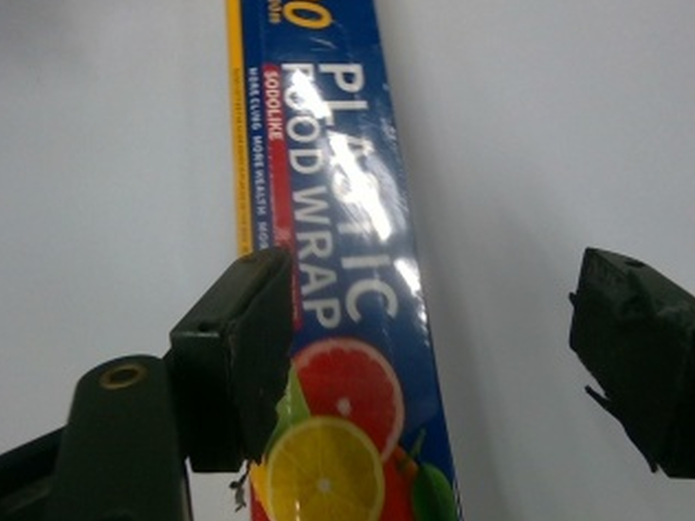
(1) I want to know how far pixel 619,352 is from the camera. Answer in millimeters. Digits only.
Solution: 81
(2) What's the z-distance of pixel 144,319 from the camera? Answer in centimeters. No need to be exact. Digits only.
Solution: 19
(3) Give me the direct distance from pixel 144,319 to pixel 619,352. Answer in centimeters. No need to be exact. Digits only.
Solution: 16
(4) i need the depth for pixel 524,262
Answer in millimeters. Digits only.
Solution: 192
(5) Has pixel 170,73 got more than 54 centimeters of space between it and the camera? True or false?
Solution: false
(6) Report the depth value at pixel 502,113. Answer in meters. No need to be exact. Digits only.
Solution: 0.21
